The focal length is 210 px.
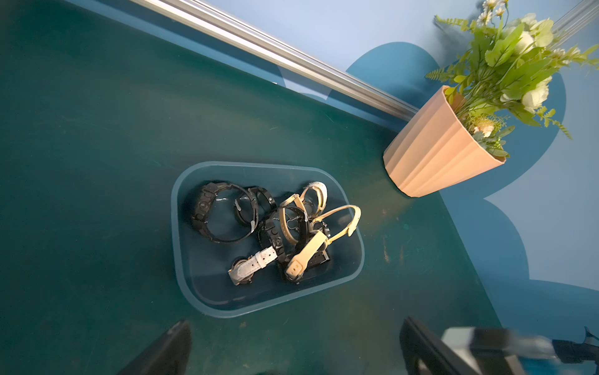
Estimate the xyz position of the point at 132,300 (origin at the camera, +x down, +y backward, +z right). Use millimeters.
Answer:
(96, -208, -163)

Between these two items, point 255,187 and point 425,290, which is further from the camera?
point 425,290

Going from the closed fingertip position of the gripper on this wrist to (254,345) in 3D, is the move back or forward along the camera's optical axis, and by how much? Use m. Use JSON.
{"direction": "forward", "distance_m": 0.148}

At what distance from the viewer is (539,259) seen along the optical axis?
0.469 meters

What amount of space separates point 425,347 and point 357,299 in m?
0.287

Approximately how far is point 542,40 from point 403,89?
0.245 m

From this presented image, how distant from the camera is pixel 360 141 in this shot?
1.736ft

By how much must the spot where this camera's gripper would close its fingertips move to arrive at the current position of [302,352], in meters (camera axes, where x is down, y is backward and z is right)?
(0.132, -0.170, 0.009)

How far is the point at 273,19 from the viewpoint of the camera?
37.9 cm

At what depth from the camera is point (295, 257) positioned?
266 mm

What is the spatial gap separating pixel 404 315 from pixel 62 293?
1.501ft

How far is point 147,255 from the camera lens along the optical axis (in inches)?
9.02

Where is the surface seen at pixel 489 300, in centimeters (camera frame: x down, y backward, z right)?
(23.9, -51.9, 48.3)

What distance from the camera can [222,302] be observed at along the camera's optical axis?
24.2 cm

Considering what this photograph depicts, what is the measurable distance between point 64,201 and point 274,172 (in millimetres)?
223

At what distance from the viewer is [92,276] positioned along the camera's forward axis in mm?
202

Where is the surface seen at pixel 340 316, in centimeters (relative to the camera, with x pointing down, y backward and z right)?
(16.4, -31.0, 6.6)

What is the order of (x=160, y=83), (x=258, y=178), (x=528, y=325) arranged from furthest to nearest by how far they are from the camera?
(x=528, y=325)
(x=160, y=83)
(x=258, y=178)

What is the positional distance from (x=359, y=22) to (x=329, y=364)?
1.773 feet

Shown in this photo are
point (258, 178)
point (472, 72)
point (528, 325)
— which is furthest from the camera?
point (528, 325)

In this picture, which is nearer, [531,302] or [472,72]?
[472,72]

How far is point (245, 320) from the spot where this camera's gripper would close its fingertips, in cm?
18.6

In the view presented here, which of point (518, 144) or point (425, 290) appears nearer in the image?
point (425, 290)

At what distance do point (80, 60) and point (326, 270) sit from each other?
1.433 feet

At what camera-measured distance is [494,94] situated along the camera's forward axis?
386 mm

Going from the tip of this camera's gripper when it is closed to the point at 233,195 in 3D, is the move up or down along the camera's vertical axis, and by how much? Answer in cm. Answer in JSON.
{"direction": "up", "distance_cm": 5.4}

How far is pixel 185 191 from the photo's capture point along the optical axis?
233 mm
